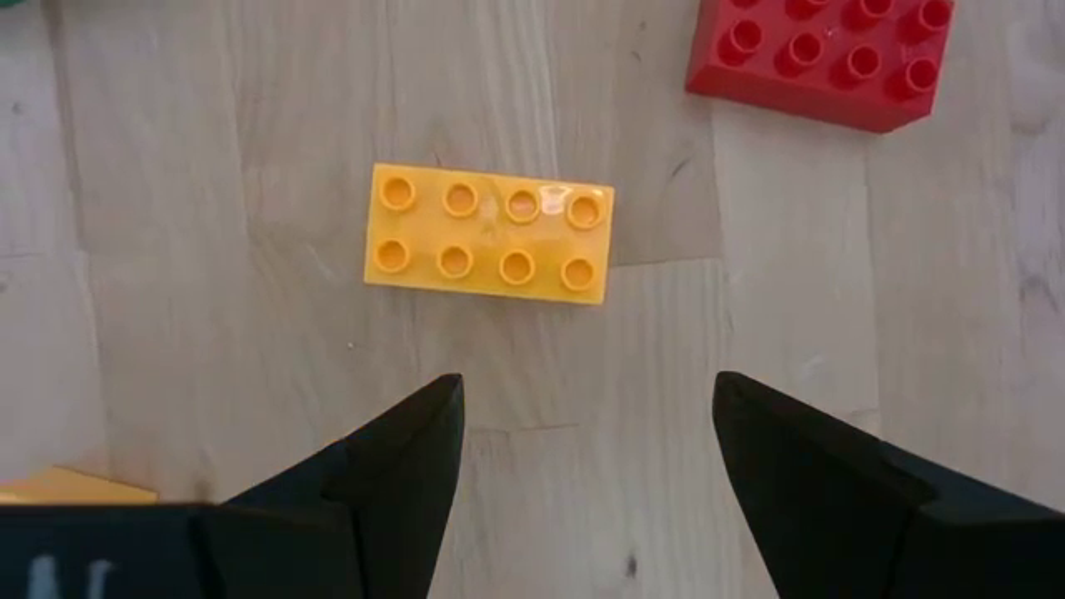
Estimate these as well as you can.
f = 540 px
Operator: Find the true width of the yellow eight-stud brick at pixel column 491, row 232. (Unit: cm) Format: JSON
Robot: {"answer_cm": 3}
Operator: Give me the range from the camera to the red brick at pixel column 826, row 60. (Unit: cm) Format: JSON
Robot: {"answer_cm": 14}
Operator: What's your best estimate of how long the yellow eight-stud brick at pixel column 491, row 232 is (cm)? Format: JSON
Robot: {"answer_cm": 6}
